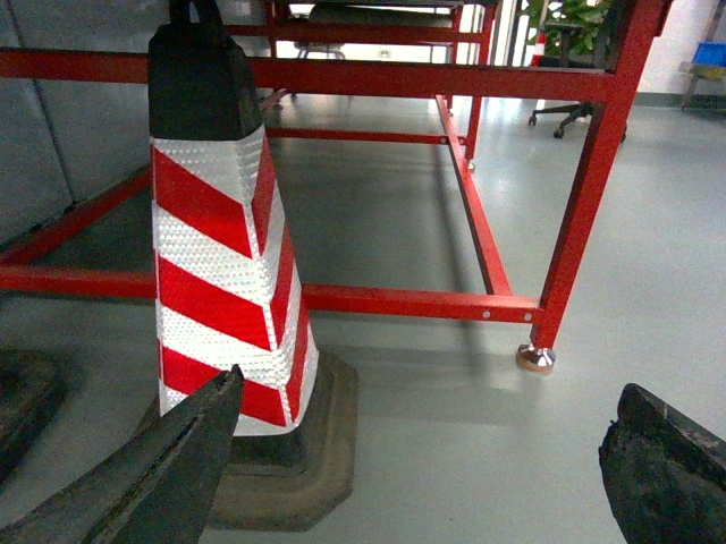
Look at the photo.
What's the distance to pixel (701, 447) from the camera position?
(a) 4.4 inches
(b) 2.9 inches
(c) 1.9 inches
(b) 2.9 inches

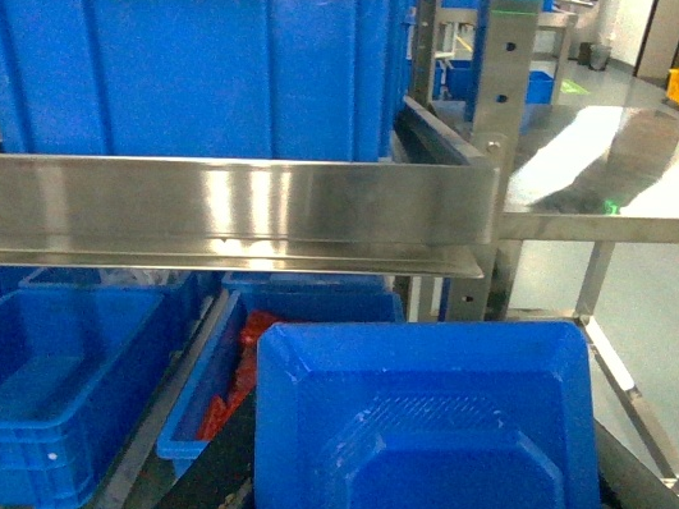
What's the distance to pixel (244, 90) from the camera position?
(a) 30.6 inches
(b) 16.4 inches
(b) 16.4 inches

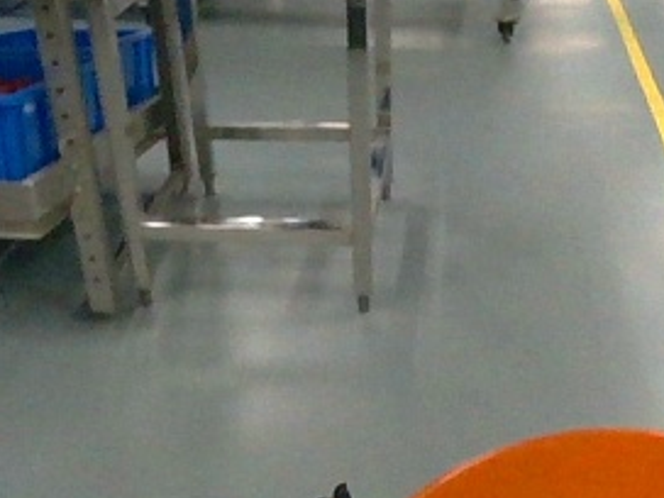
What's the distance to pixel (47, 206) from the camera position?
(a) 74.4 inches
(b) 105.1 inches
(a) 74.4 inches

